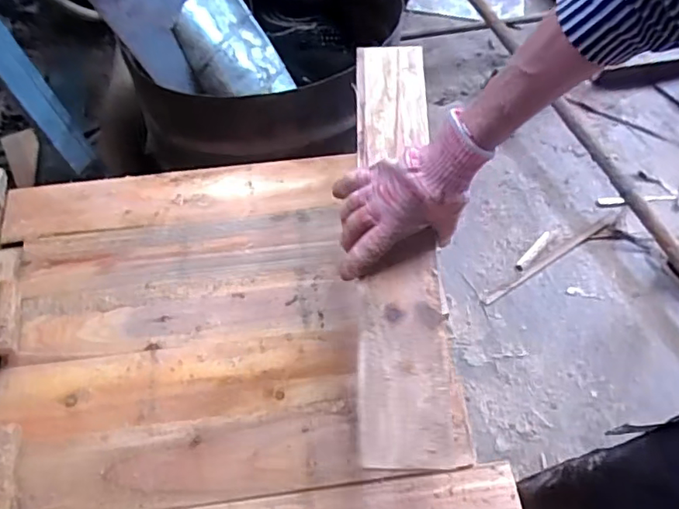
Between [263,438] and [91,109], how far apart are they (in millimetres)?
1414

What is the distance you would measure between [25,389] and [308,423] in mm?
303

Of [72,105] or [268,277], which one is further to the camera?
[72,105]

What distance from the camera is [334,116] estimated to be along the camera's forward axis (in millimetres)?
1018

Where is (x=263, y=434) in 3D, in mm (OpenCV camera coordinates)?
(-77, 183, 556)

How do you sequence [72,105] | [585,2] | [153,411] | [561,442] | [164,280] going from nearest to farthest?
[585,2]
[153,411]
[164,280]
[561,442]
[72,105]

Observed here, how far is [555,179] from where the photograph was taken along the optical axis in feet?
4.595

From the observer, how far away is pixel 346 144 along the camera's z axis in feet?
3.597

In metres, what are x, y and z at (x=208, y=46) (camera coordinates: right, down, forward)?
(-0.264, -0.419, 1.101)

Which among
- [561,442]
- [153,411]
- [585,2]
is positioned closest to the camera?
[585,2]

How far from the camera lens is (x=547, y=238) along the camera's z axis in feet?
4.321

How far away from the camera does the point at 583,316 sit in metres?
1.232

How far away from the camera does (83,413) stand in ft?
1.866

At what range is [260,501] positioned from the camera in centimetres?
52.8

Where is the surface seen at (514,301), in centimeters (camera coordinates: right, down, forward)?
(39.5, 10.6, 123.5)

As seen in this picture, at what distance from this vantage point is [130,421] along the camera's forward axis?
565 millimetres

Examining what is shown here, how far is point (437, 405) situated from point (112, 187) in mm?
497

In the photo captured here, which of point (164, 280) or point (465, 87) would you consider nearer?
point (164, 280)

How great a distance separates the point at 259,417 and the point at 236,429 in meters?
0.026

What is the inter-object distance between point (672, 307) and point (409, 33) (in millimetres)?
1093

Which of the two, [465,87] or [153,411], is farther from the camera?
[465,87]

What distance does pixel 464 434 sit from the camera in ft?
1.815

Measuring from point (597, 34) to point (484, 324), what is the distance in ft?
2.920
